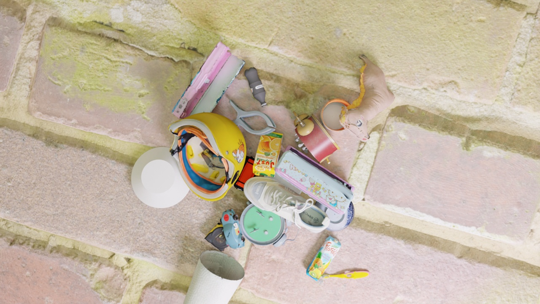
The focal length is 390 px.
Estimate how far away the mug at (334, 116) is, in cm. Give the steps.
Endpoints: (336, 98), (336, 131)
Physical size ~ 8.5 cm
Size in pixels = 131 - 98 = 33 px
Depth = focal length * physical size / size in pixels = 390 * 8.5 / 33 = 100.5 cm
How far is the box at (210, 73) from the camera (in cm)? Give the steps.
Endpoints: (227, 47), (178, 118)
Physical size ~ 23.3 cm
Size in pixels = sqrt((227 - 178)**2 + (118 - 47)**2) = 86 px
Depth = focal length * physical size / size in pixels = 390 * 23.3 / 86 = 105.7 cm
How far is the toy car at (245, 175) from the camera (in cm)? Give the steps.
Endpoints: (254, 158), (239, 190)
Physical size ~ 9.6 cm
Size in pixels = sqrt((254 - 239)**2 + (190 - 158)**2) = 35 px
Depth = focal length * physical size / size in pixels = 390 * 9.6 / 35 = 107.0 cm
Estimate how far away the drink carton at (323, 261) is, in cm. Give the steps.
Endpoints: (336, 238), (311, 277)
Physical size ~ 12.9 cm
Size in pixels = sqrt((336 - 311)**2 + (277 - 238)**2) = 46 px
Depth = focal length * physical size / size in pixels = 390 * 12.9 / 46 = 109.4 cm
